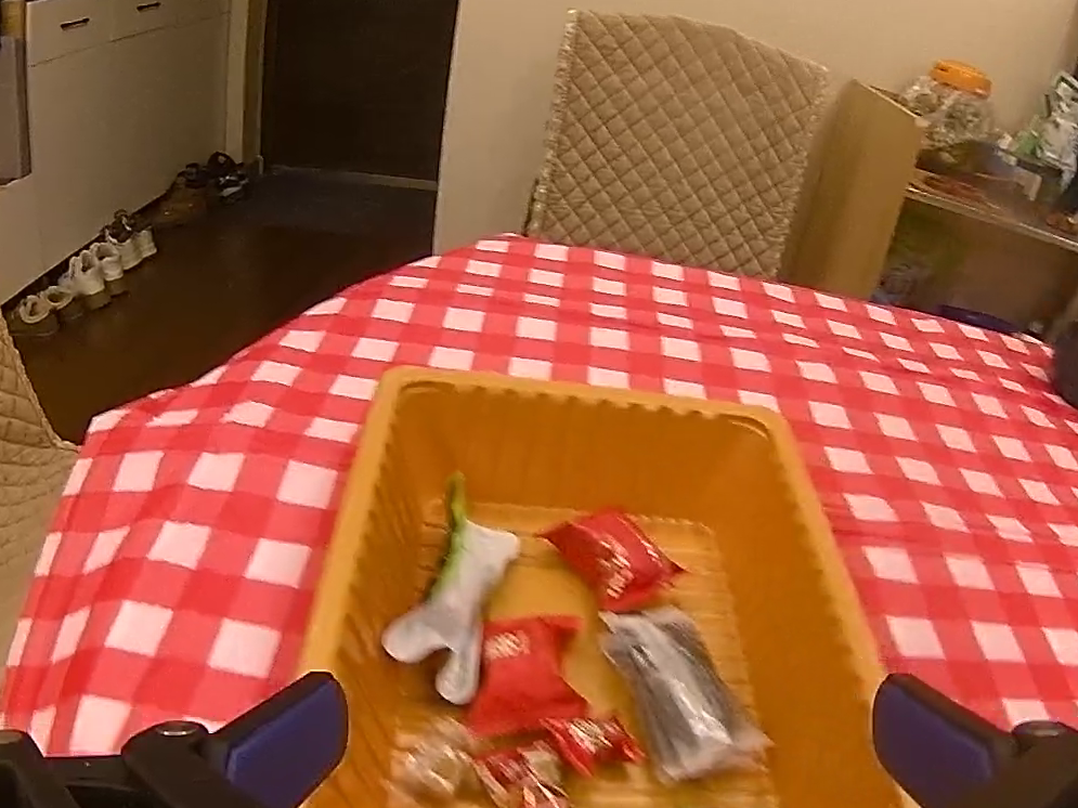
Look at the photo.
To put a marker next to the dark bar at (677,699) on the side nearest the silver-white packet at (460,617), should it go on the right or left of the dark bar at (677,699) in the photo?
left
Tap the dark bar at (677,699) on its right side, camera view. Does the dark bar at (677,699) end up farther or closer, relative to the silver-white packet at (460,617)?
closer
